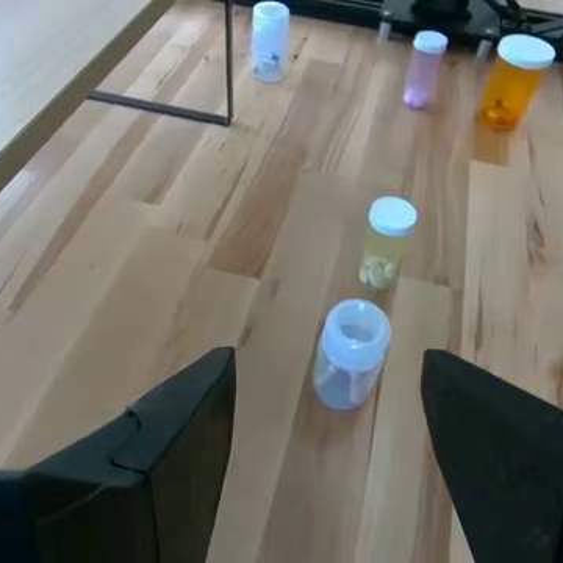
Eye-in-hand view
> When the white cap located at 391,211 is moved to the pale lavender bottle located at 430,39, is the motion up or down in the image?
up
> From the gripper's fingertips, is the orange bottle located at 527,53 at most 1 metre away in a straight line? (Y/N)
Y
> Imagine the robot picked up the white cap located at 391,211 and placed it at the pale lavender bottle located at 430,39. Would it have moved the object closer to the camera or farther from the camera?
farther
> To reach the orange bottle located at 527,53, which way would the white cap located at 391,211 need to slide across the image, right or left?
right
